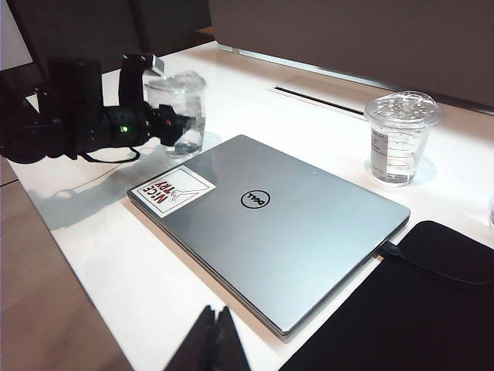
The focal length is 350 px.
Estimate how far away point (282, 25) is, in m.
0.92
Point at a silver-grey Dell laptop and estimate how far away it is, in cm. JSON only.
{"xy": [275, 226], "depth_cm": 42.9}
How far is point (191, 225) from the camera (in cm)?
44.3
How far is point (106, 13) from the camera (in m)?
2.49
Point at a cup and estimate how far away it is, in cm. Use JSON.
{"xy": [402, 117], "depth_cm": 44.8}
